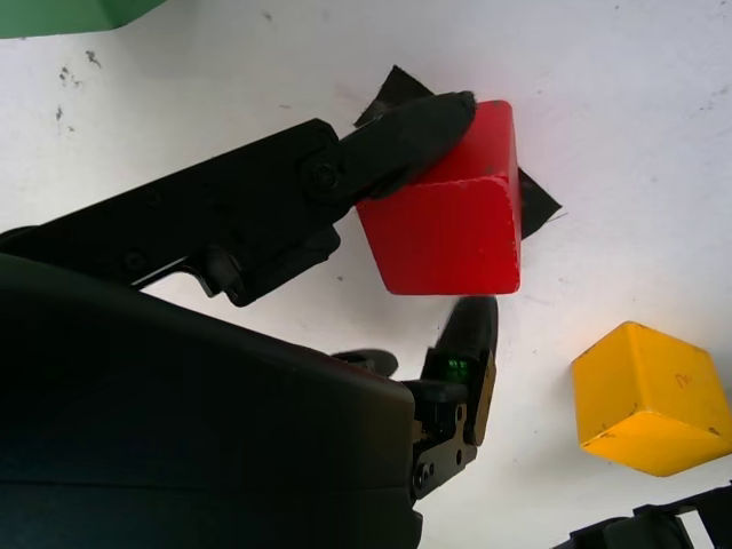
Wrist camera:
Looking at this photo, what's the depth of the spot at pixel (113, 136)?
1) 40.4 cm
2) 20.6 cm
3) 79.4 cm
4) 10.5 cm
2
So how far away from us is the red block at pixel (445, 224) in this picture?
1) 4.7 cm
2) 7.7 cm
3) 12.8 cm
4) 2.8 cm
3
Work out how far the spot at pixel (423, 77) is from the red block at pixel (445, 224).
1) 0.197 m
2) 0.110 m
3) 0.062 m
3
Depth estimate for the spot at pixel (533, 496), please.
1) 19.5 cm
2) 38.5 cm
2
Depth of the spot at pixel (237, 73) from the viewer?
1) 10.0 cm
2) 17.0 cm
2
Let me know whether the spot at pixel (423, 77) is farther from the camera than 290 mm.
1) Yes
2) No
2
